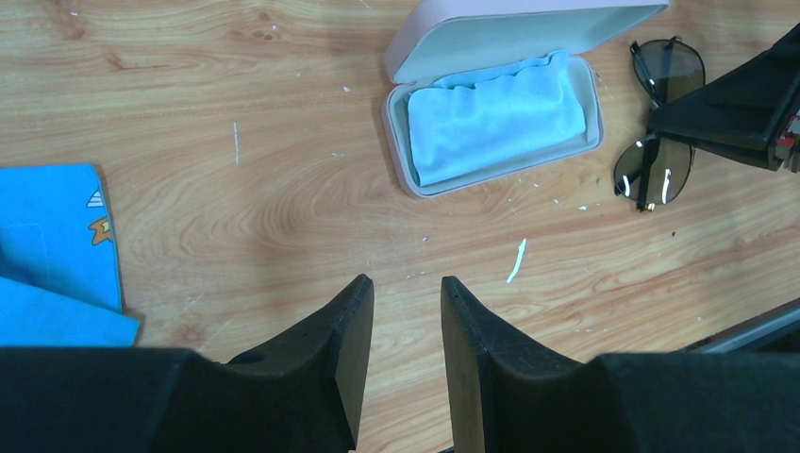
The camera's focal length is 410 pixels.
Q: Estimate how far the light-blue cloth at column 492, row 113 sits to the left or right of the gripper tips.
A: Right by 2.1 in.
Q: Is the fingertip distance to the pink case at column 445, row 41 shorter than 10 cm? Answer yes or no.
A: No.
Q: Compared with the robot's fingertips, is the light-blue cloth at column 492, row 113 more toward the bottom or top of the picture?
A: Top.
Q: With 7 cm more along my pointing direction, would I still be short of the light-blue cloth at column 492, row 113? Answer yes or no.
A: Yes.
